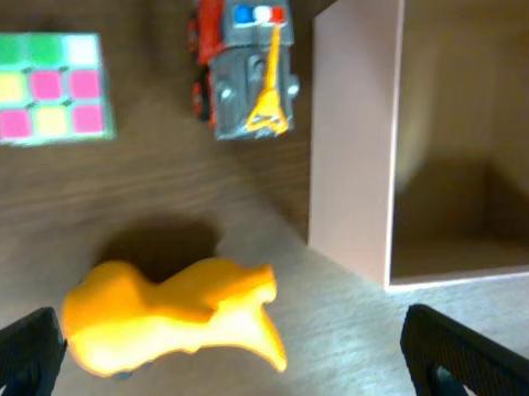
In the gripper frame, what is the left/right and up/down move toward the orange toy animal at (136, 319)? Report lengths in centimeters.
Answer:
To center the orange toy animal at (136, 319) on the tool axis, the gripper moves 6.1 centimeters to the left and 9.0 centimeters down.
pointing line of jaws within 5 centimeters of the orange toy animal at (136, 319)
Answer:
Nope
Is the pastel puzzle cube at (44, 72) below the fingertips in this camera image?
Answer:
Nope.
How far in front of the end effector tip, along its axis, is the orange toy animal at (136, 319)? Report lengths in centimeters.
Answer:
The orange toy animal at (136, 319): 9.2 centimeters.
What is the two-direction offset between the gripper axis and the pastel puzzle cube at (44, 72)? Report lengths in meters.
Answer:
Move the gripper 0.105 meters to the left and 0.049 meters up.
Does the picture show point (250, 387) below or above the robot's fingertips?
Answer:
In the picture, point (250, 387) is below the robot's fingertips.
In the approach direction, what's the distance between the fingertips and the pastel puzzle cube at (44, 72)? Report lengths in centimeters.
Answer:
13.4 centimeters.
